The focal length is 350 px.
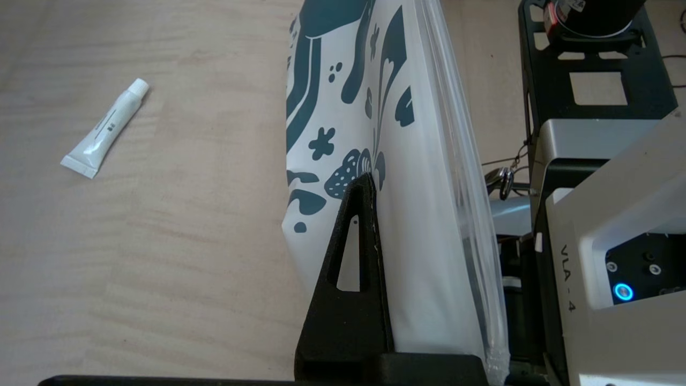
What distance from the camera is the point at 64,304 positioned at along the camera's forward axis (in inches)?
7.49

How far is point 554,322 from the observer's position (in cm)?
34.2

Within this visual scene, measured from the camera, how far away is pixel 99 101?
0.811ft

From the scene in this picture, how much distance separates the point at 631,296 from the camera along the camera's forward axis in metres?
0.331

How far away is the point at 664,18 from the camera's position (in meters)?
1.241

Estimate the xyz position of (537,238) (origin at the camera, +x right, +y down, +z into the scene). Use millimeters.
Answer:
(206, 41, 370)

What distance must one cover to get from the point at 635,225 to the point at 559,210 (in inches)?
3.22

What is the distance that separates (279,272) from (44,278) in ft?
0.448

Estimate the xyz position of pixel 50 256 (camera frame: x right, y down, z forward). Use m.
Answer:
(-0.173, 0.033, 0.204)

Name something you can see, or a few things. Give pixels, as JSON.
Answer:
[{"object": "bag", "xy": [423, 160]}]

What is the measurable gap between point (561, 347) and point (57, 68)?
0.490 metres

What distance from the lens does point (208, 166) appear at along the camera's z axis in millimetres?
219

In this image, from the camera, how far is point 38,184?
0.224m

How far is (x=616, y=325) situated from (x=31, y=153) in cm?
42.5

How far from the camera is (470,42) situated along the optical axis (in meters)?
1.213

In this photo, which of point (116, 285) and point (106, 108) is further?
point (106, 108)

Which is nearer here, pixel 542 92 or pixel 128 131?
pixel 128 131

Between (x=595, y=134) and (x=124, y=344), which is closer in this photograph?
(x=124, y=344)
